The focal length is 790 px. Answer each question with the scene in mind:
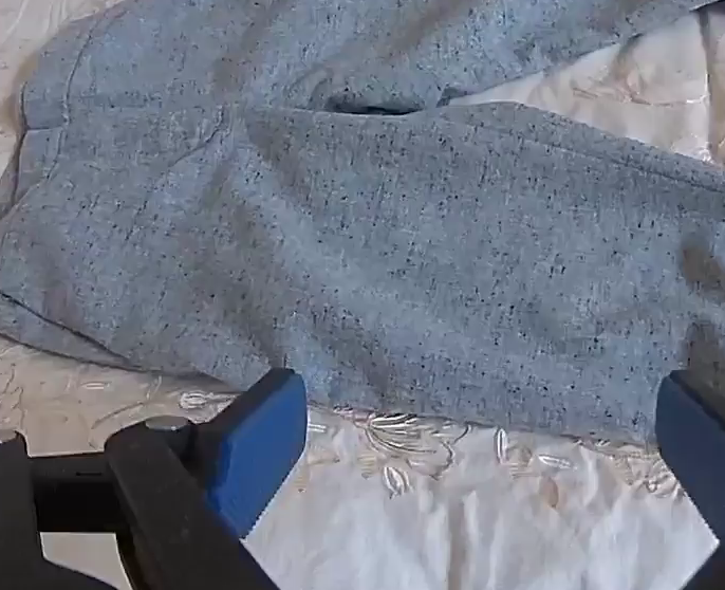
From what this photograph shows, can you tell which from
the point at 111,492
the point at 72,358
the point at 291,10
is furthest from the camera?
the point at 291,10

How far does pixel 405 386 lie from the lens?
0.40 meters

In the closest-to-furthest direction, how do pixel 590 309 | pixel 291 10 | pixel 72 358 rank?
1. pixel 590 309
2. pixel 72 358
3. pixel 291 10

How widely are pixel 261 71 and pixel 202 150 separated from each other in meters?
0.07

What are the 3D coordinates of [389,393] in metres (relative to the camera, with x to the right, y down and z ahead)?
(0.013, 0.051, 0.403)

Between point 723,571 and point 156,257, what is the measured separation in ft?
1.50

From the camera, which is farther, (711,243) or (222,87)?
(222,87)

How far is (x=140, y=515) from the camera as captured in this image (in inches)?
3.26

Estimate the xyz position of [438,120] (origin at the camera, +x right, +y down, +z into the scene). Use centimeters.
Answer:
(4.5, -10.6, 46.7)

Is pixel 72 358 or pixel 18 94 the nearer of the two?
pixel 72 358

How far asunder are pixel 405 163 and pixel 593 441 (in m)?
0.20

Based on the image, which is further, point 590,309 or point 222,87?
point 222,87

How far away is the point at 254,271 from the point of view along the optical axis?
44.8 centimetres

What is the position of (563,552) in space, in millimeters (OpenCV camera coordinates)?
(89, 121, 344)

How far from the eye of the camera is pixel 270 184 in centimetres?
49.8

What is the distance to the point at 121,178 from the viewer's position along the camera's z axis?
1.713 ft

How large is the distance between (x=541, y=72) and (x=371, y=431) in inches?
10.46

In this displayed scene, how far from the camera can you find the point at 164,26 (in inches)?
23.00

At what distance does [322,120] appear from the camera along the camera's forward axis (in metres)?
0.49

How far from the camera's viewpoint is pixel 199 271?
0.47 metres

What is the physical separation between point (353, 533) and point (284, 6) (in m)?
0.38

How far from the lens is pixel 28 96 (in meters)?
0.57

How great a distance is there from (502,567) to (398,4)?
39.5 cm
